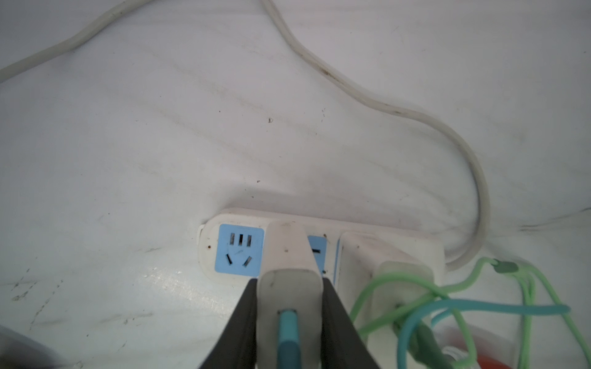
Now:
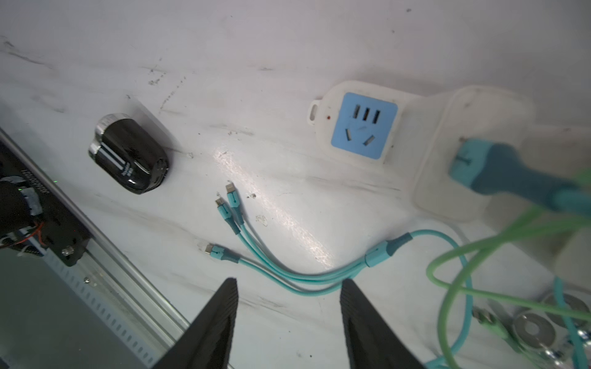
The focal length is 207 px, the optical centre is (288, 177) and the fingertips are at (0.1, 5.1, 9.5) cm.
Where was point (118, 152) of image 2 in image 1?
out of view
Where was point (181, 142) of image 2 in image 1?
[63, 354]
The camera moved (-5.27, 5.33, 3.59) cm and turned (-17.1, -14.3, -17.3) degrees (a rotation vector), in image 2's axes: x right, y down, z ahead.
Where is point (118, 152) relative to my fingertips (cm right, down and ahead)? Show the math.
In image 1: out of view, so can't triangulate
Estimated depth ≈ 18.5 cm
Right of the camera ≈ -15.3 cm
Down from the camera ≈ -2.1 cm
Offset = (right, down, depth) - fingertips = (-15.3, -2.1, 18.5) - (0.1, 5.1, 9.5) = (-15.4, -7.2, 9.0) cm
Is that point where the fingertips would close? no
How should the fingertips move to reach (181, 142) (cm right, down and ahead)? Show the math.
In image 1: (63, 354)
Lens distortion: small, but non-square pixels can throw off triangulation
Estimated depth ≈ 20.3 cm
Right of the camera ≈ -10.6 cm
Down from the camera ≈ -3.1 cm
Offset = (right, down, depth) - fingertips = (-10.6, -3.1, 20.3) - (0.1, 5.1, 9.5) = (-10.7, -8.2, 10.8) cm
Is that point where the fingertips would close? no
